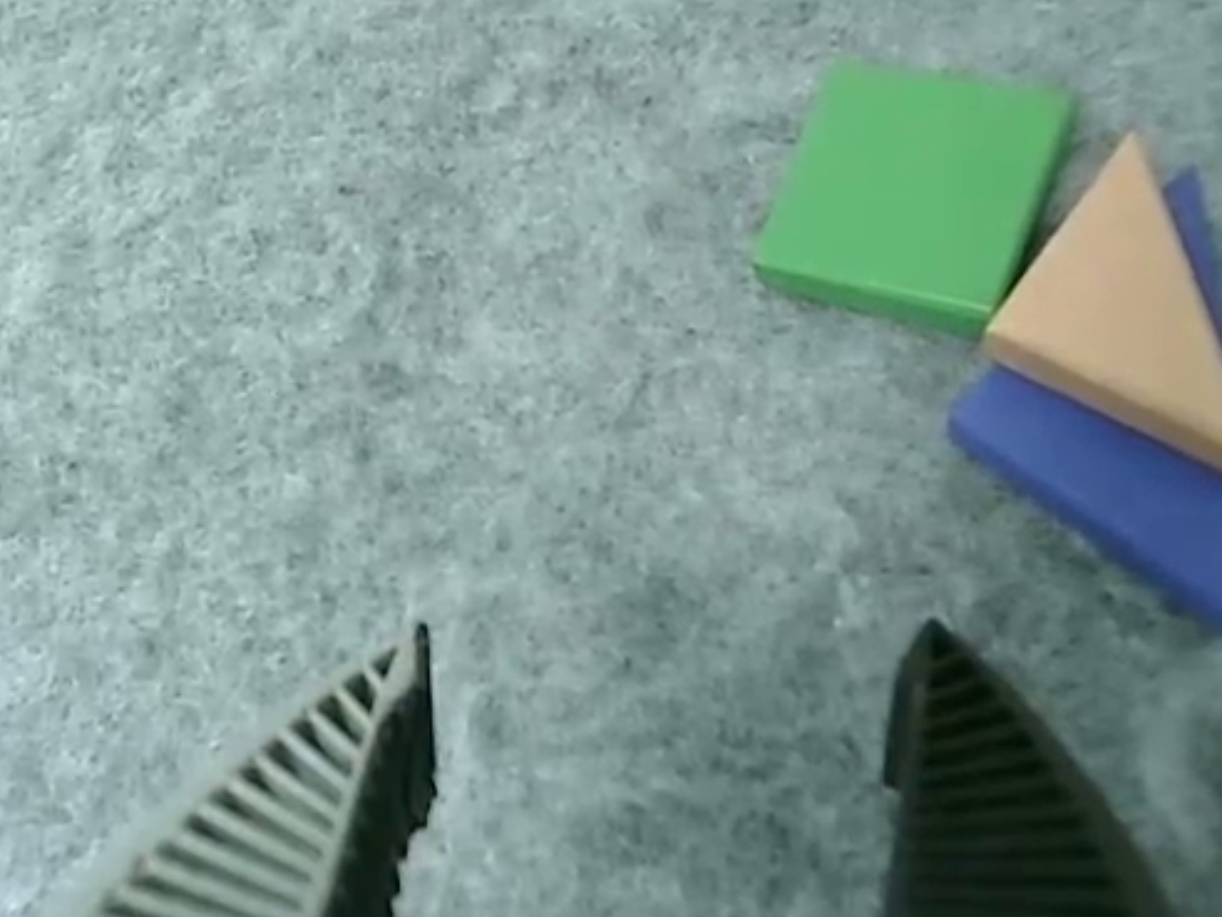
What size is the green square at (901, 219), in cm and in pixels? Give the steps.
Real size ≈ 3.8 cm
Opposite edges: (869, 308), (954, 74)
Apparent size = √((954 − 869)² + (308 − 74)²) = 249 px
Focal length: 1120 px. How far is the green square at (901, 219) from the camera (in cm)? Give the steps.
Distance = focal length × real size / apparent size = 1120 × 3.8 / 249 = 17.1 cm
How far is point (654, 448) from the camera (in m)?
0.169
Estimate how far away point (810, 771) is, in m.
0.147
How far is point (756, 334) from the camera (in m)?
0.170
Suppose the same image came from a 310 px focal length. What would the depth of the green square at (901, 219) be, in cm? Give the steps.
Distance = focal length × real size / apparent size = 310 × 3.8 / 249 = 4.7 cm
